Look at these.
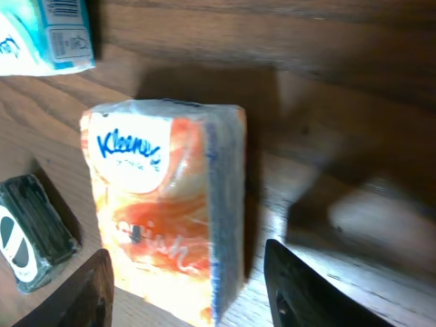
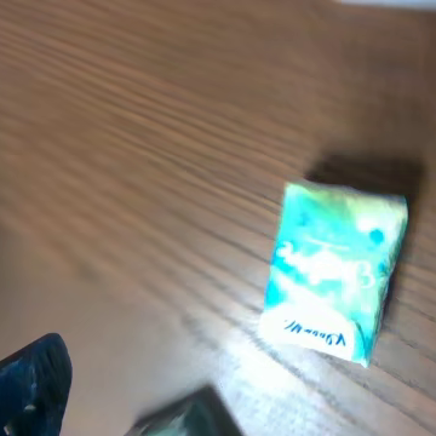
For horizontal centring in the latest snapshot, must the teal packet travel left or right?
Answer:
left
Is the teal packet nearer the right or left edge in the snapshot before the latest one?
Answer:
left
